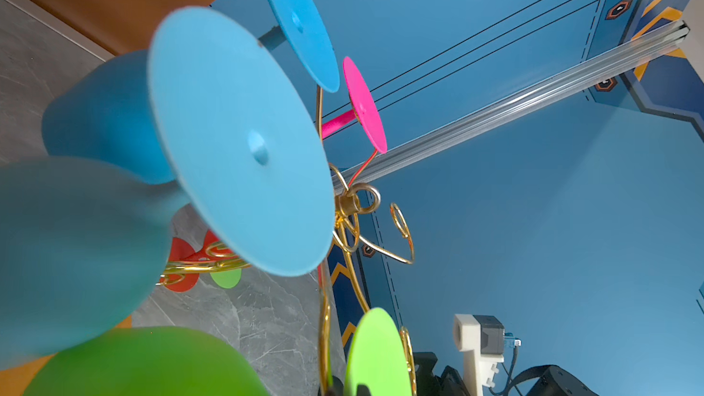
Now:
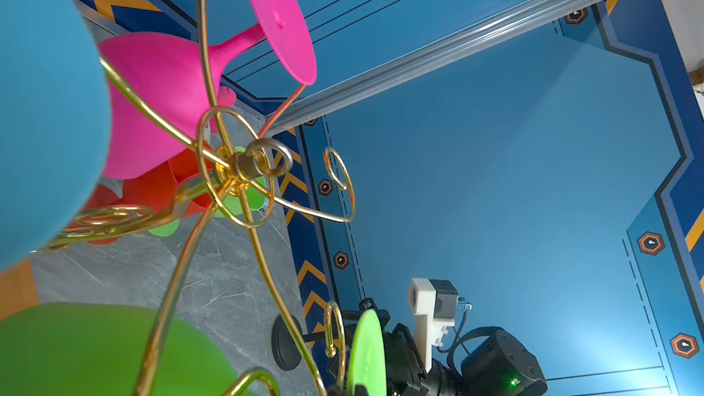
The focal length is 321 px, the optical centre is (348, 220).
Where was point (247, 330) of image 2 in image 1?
[294, 389]
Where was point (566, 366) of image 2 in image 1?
out of view
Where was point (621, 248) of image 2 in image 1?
[697, 310]
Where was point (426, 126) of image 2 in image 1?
[466, 189]
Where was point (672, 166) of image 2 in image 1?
out of view
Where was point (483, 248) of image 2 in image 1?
[536, 309]
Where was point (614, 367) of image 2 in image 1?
out of view
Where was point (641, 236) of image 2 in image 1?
out of view
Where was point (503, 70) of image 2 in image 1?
[538, 135]
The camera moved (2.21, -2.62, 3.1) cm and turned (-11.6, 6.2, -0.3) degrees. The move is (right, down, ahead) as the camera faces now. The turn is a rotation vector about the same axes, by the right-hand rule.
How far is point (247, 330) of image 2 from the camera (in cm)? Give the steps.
In image 1: (294, 389)
Lens distortion: small, but non-square pixels can throw off triangulation
Depth: about 61.2 cm
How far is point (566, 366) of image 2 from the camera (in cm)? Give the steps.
In image 1: out of view, so can't triangulate
Depth: about 69.8 cm
